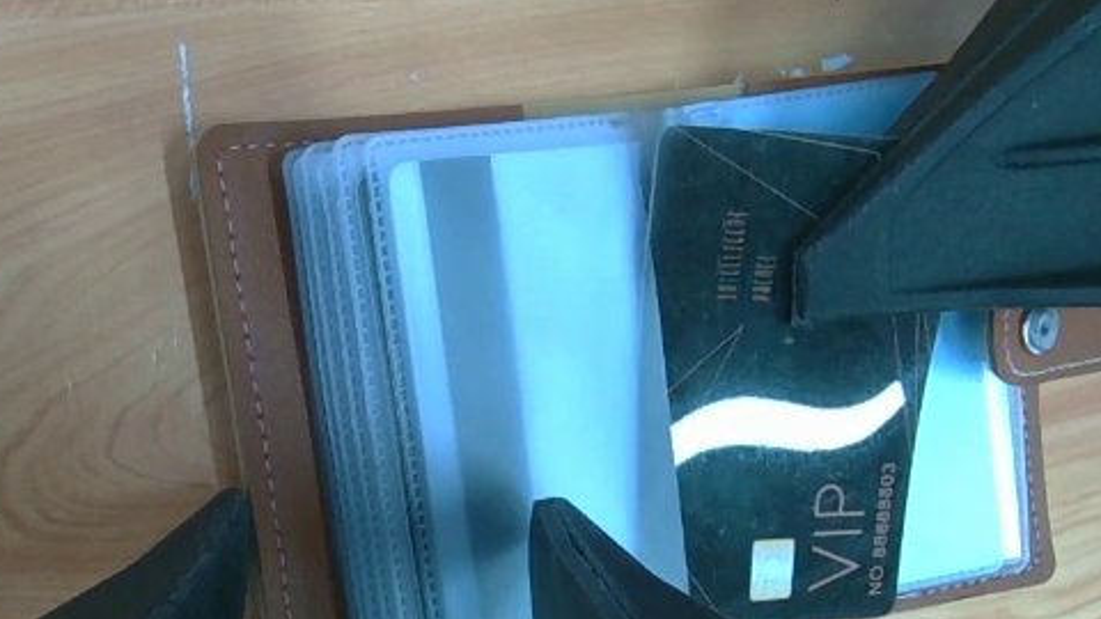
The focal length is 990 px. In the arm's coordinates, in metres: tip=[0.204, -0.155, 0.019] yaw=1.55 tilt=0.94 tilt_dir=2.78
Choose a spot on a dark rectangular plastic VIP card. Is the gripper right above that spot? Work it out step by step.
Dark rectangular plastic VIP card: pixel (797, 395)
Where the gripper would land: (400, 516)
Gap right in the image ≈ 0.069 m
Gap up in the image ≈ 0.019 m
Image right, in the arm's axes = (cos(yaw), sin(yaw)) = (cos(1.55), sin(1.55)) = (0.021, 1.000)
Image up, in the arm's axes = (-sin(yaw), cos(yaw)) = (-1.000, 0.021)
Move = gap right × image right + gap up × image up = 0.069 × (0.021, 1.000) + 0.019 × (-1.000, 0.021) = (-0.018, 0.069) m
Target = tip + move = (0.204, -0.155) + (-0.018, 0.069) = (0.186, -0.086) m
Distance to move = √((-0.018)² + 0.069²) = 0.071 m
Lined up (within 0.02 m)? 0.071 ≥ 0.02, so no
